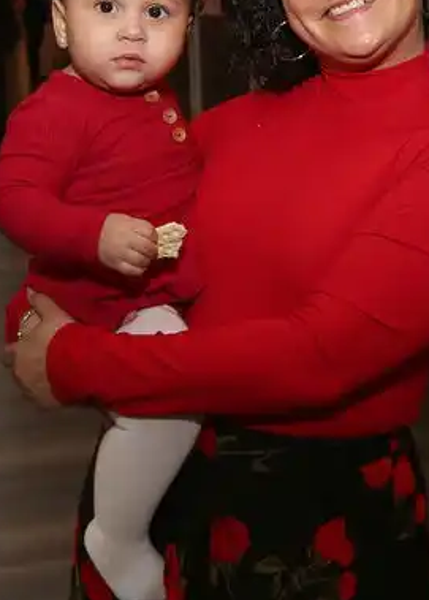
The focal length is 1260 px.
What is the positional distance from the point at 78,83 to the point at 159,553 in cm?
55

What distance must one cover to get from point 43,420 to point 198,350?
3112mm

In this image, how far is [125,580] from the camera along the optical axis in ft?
4.78

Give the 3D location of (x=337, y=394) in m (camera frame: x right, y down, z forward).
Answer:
(0.12, 0.09, 1.19)

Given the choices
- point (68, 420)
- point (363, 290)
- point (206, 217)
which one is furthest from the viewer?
point (68, 420)

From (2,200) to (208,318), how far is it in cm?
26

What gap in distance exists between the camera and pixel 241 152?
4.48 feet

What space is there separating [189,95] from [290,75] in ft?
32.5

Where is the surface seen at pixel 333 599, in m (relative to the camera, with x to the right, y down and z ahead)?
(0.13, 0.33, 1.40)

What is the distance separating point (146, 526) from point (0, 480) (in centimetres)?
240

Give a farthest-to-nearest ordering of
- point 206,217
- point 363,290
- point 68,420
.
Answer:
point 68,420
point 206,217
point 363,290

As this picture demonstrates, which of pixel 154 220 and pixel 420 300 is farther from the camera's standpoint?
pixel 154 220

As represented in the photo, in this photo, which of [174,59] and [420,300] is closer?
[420,300]

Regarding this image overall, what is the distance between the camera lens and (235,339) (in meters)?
1.17

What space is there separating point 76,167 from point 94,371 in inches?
12.0

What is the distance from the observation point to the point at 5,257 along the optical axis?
21.2 ft

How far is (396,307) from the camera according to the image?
1.15 metres

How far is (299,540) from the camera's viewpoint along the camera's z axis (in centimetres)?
139

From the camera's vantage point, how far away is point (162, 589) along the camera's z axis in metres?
1.47

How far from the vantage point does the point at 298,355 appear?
1156mm

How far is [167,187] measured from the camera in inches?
57.0

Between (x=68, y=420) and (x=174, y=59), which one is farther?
(x=68, y=420)

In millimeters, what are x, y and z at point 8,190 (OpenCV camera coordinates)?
(-226, -120, 1390)
